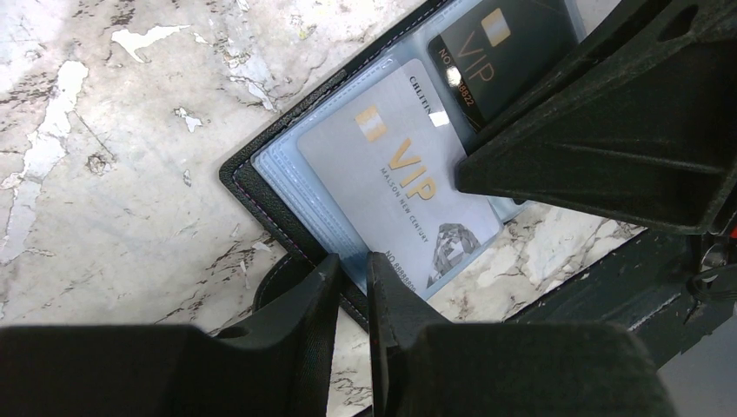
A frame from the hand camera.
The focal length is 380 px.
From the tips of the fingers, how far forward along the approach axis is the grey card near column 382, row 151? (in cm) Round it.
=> 3 cm.
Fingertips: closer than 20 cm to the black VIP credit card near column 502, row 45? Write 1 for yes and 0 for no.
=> 1
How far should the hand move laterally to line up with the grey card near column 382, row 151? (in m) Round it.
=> 0.01 m right.
